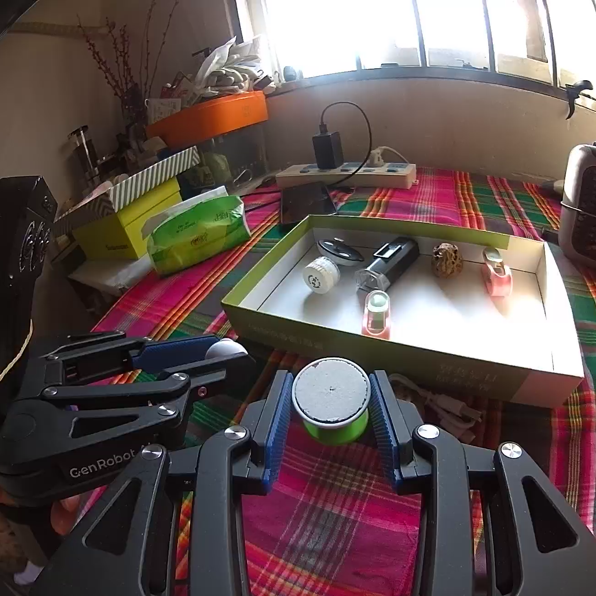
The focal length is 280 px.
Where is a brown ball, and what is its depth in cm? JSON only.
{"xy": [448, 262], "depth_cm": 21.3}
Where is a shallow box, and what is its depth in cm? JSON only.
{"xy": [455, 338], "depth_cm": 18.3}
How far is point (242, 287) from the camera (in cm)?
21.2
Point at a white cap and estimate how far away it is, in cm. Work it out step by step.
Location: (320, 276)
Edge pixels: (309, 287), (333, 262)
Apparent size = √((333 − 309)² + (287 − 262)²) = 35 px
Physical size ≈ 3.0 cm
Depth = focal length × physical size / apparent size = 280 × 3.0 / 35 = 24.0 cm
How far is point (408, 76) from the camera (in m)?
0.40
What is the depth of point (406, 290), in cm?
22.6
